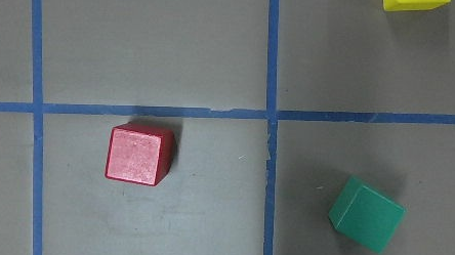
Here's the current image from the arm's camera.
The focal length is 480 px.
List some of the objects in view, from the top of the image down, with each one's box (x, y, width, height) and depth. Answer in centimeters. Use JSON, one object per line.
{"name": "red cube", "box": [106, 123, 68, 63], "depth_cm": 44.4}
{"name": "green cube", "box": [329, 176, 77, 77], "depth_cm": 44.3}

